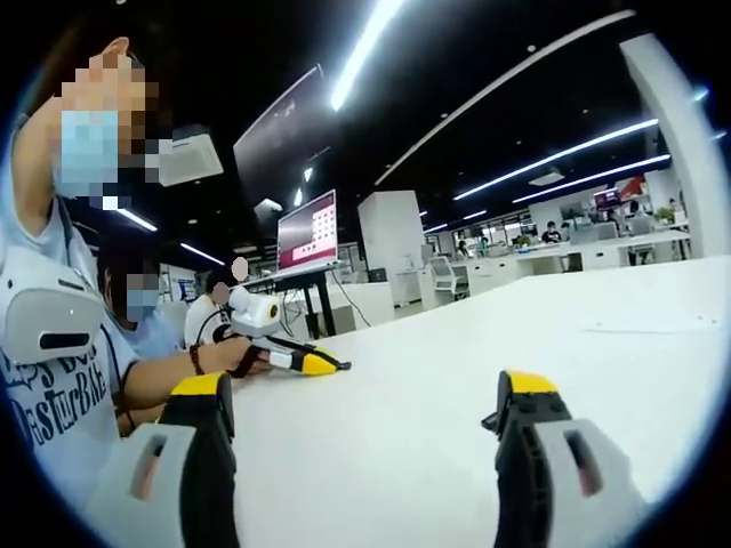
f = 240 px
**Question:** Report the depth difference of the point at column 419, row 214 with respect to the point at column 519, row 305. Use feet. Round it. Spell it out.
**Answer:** Fifteen feet

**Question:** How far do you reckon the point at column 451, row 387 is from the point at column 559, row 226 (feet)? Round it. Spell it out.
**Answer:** Nineteen feet

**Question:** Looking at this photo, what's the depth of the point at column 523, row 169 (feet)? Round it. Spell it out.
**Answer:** Thirteen feet

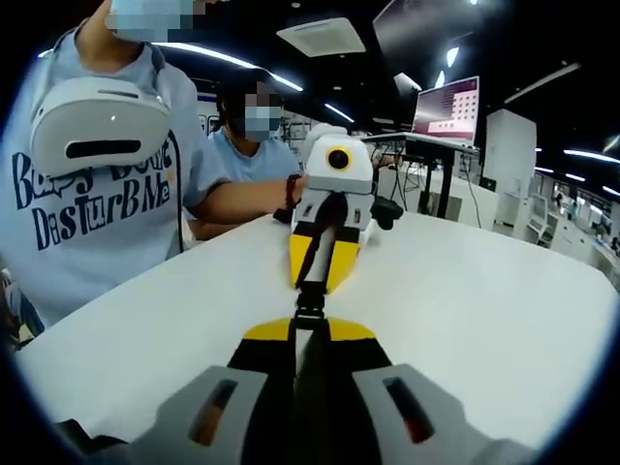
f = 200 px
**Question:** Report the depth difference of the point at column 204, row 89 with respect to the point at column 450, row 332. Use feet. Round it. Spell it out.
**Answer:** Eleven feet

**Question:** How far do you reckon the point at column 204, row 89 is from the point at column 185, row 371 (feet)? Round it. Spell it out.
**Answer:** Seventeen feet

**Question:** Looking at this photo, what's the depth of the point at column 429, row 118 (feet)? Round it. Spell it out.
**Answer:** Two feet

